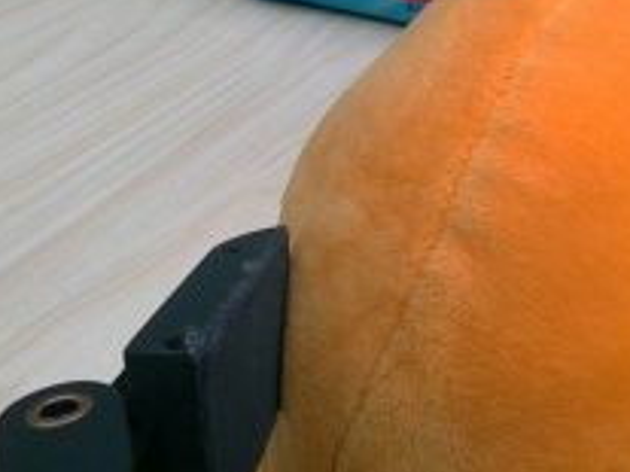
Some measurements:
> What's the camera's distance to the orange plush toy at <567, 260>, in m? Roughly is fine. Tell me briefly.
The estimated depth of the orange plush toy at <567, 260> from the camera is 0.07 metres.
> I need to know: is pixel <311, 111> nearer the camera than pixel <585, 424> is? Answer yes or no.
No.
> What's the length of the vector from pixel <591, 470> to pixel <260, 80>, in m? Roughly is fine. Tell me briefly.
The vector from pixel <591, 470> to pixel <260, 80> has a length of 0.23 metres.
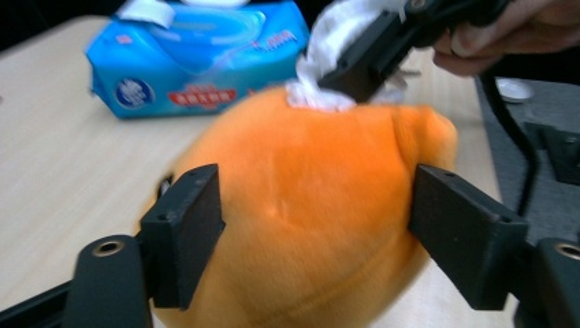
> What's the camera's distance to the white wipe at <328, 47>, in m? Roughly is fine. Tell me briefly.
The estimated depth of the white wipe at <328, 47> from the camera is 0.11 metres.
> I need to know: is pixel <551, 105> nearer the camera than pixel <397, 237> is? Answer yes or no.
No.
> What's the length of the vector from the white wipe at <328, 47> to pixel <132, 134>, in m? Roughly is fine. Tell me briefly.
The vector from the white wipe at <328, 47> to pixel <132, 134> has a length of 0.23 metres.
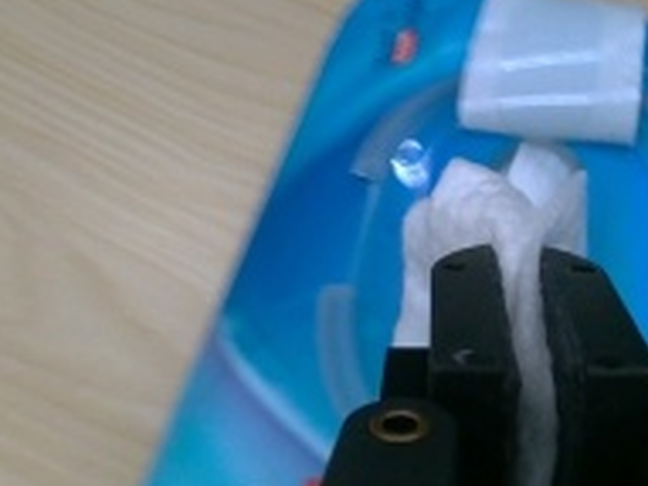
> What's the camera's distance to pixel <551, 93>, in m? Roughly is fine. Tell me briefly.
The estimated depth of pixel <551, 93> from the camera is 0.16 metres.
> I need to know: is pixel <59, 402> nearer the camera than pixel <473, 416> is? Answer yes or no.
No.
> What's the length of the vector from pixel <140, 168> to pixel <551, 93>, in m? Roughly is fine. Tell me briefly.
The vector from pixel <140, 168> to pixel <551, 93> has a length of 0.15 metres.
